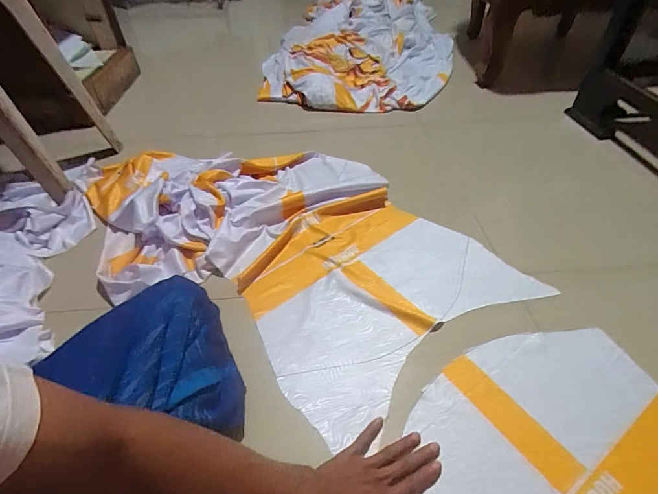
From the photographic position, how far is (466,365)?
22.31 inches

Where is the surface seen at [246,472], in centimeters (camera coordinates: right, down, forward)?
(-7.9, 21.5, 35.6)

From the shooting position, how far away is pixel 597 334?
59.8 centimetres

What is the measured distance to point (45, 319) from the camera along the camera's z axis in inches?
25.18

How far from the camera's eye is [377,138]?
47.84 inches

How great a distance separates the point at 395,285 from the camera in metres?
0.685

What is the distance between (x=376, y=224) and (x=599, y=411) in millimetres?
481

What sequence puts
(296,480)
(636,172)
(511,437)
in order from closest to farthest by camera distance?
(296,480), (511,437), (636,172)

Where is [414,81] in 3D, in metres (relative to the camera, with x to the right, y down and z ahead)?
(0.314, -0.605, 1.364)

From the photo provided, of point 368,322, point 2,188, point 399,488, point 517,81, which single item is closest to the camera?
point 399,488

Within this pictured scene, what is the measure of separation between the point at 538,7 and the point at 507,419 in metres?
1.310

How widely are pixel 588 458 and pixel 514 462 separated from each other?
0.092 m

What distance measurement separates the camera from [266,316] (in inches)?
25.13

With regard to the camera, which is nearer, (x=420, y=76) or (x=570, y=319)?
(x=570, y=319)

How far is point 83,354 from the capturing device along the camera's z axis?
0.415 metres

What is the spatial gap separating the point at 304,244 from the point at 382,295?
19.6 centimetres

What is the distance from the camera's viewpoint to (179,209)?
788 millimetres

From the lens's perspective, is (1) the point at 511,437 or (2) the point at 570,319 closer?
(1) the point at 511,437

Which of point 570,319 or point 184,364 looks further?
point 570,319

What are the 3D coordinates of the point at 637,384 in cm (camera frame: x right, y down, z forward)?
(44.4, 19.7, 53.7)

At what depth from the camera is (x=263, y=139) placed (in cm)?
114.3

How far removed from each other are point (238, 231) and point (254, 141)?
0.505m

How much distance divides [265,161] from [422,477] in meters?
0.760
